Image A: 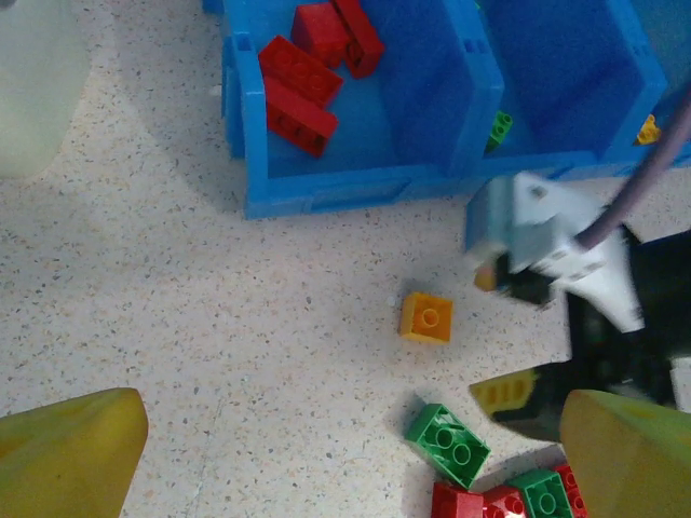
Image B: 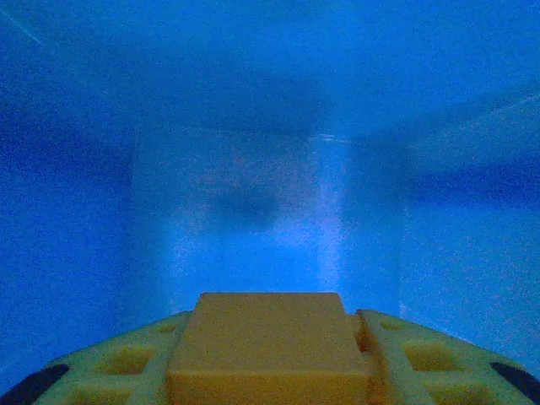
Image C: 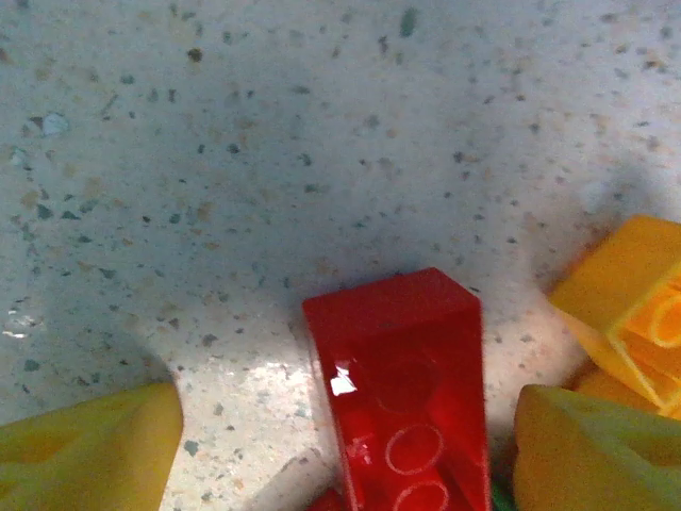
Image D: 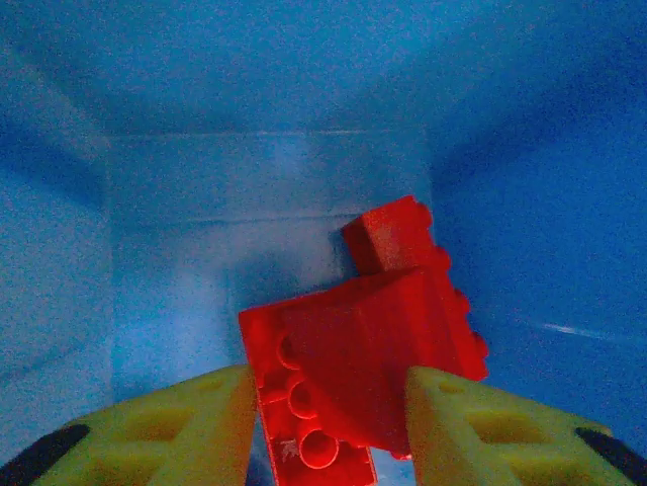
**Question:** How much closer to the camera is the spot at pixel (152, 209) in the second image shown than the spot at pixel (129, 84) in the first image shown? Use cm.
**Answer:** 17.0

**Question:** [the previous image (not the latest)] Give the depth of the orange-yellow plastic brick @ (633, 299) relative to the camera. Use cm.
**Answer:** 8.9

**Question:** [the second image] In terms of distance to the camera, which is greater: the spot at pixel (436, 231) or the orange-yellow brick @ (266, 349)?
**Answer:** spot at pixel (436, 231)

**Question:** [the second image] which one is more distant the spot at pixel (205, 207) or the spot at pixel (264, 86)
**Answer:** spot at pixel (205, 207)

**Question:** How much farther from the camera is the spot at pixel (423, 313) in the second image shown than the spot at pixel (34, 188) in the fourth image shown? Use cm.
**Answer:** 3.2

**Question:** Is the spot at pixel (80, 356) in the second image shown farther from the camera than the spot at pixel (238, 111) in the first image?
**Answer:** no

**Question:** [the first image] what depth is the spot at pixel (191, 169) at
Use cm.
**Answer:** 30.8

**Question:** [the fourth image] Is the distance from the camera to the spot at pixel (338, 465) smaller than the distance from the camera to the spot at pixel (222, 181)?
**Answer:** yes

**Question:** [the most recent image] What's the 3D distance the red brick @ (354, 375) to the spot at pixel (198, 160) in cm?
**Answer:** 9.7

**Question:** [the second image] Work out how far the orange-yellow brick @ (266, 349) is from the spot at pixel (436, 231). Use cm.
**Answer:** 9.7

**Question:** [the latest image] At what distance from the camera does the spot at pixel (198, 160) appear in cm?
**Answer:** 14.8

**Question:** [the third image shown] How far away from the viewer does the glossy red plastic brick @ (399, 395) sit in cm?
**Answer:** 8.0

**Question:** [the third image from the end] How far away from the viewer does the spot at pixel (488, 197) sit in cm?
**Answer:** 11.0

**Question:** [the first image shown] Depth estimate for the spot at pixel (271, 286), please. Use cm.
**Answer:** 29.9

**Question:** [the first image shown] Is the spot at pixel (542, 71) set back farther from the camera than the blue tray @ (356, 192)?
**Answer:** yes

